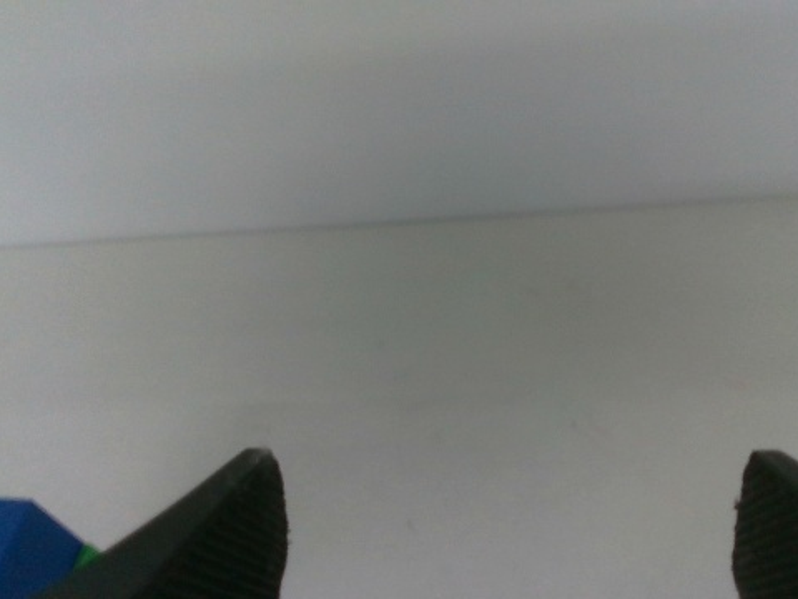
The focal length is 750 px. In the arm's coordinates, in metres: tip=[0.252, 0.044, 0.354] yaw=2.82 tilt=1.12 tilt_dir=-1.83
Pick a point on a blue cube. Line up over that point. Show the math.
Blue cube: at (0, 541)
Going straight down, the gripper lands: below the image
Gap right in the image ≈ -0.264 m
Gap up in the image ≈ 0.106 m
Image right, in the arm's axes = (cos(yaw), sin(yaw)) = (cos(2.82), sin(2.82)) = (-0.949, 0.316)
Image up, in the arm's axes = (-sin(yaw), cos(yaw)) = (-0.316, -0.949)
Move = gap right × image right + gap up × image up = -0.264 × (-0.949, 0.316) + 0.106 × (-0.316, -0.949) = (0.217, -0.184) m
Goal = tip + move = (0.252, 0.044) + (0.217, -0.184) = (0.469, -0.140) m
Length of the move = √(0.217² + (-0.184)²) = 0.285 m
Lined up to begin with (within 0.02 m)? 0.285 ≥ 0.02, so no
